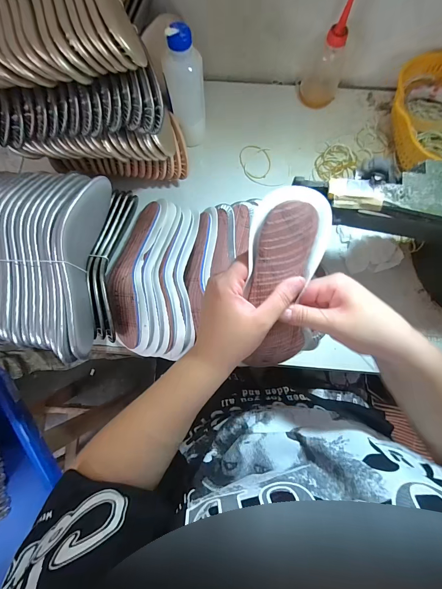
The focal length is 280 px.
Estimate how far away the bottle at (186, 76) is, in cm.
43.2
